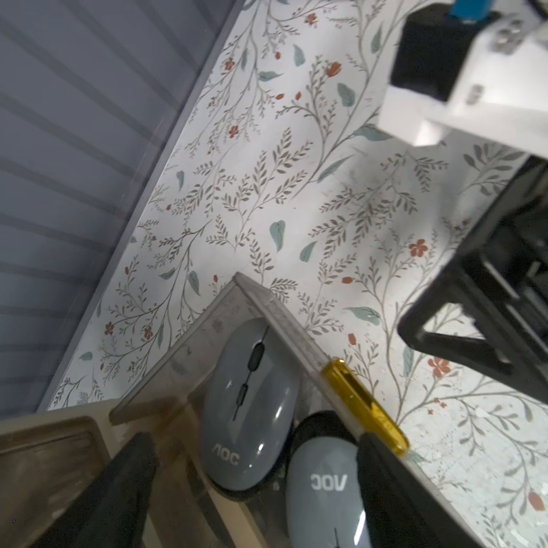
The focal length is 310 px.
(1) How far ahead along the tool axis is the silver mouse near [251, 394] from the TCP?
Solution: 74 mm
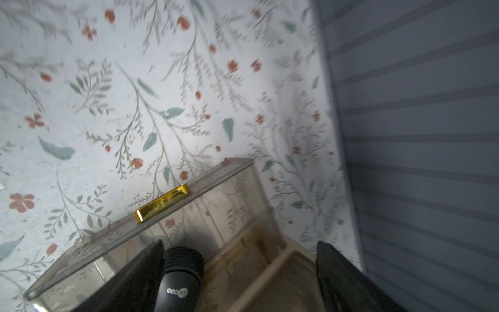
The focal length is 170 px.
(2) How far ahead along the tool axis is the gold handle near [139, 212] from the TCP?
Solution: 63 mm
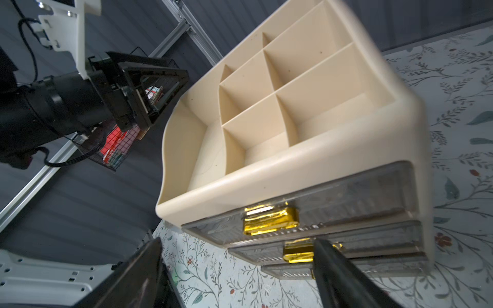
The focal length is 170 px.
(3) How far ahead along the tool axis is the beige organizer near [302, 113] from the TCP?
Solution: 96 mm
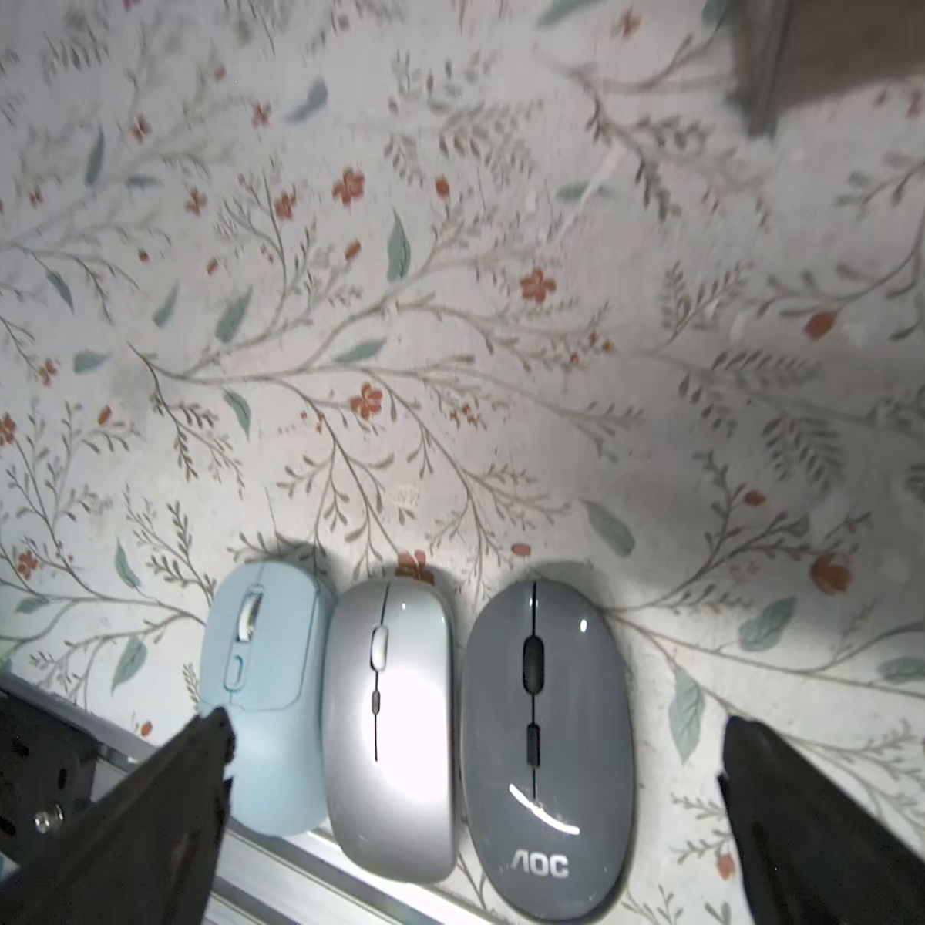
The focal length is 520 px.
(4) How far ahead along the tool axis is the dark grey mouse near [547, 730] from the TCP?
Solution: 56 mm
